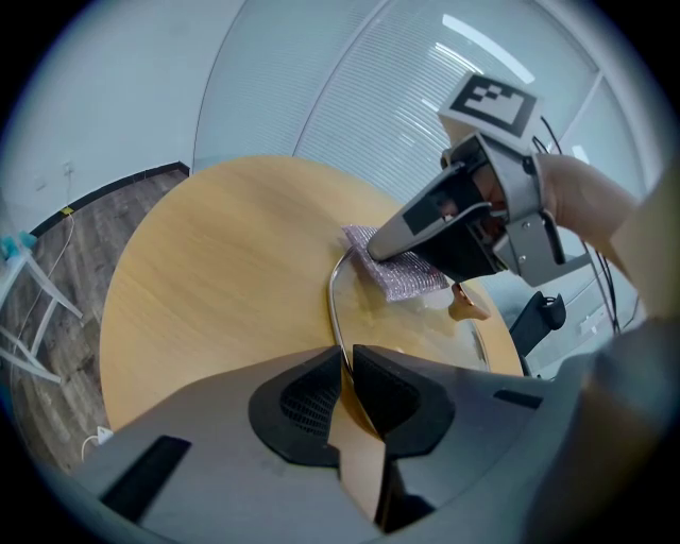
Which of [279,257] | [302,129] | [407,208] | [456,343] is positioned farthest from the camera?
[302,129]

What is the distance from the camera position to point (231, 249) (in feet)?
0.397

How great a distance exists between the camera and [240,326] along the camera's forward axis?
90mm

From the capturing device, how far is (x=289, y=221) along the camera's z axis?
18.6 cm

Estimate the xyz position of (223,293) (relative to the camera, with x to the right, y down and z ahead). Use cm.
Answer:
(-8.2, 1.6, 9.7)

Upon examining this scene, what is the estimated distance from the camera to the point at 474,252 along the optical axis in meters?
0.107

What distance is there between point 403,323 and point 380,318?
0.100 feet

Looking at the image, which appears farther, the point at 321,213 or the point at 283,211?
the point at 321,213

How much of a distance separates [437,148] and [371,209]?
1.800 feet

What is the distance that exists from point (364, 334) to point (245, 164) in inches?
13.22

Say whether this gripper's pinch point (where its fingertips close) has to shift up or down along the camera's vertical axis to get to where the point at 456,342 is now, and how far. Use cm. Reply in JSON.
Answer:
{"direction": "down", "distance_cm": 4.0}

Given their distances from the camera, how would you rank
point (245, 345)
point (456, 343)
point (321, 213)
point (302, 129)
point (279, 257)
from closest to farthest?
point (245, 345) < point (279, 257) < point (456, 343) < point (321, 213) < point (302, 129)

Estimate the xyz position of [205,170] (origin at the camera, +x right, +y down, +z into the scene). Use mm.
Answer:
(-201, -148, 171)

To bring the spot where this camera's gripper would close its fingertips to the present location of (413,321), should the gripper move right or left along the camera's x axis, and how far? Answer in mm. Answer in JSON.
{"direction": "right", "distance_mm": 74}

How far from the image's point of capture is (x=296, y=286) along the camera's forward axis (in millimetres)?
133

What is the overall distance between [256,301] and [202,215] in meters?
0.110

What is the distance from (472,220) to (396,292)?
87 millimetres

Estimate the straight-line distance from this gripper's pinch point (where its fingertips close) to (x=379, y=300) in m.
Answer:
0.072

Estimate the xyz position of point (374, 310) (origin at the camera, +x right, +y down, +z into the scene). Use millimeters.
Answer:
(33, 40, 156)

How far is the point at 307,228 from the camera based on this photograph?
0.195 m

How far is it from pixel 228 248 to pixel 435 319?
236mm

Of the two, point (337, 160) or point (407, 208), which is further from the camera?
point (337, 160)

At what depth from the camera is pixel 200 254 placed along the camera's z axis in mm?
103

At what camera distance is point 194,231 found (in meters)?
0.111

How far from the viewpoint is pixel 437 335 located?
0.539 ft

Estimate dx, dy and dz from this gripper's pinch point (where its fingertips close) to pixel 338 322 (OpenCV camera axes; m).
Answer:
(-0.011, -0.011, 0.018)

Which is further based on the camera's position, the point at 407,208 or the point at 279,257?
the point at 279,257
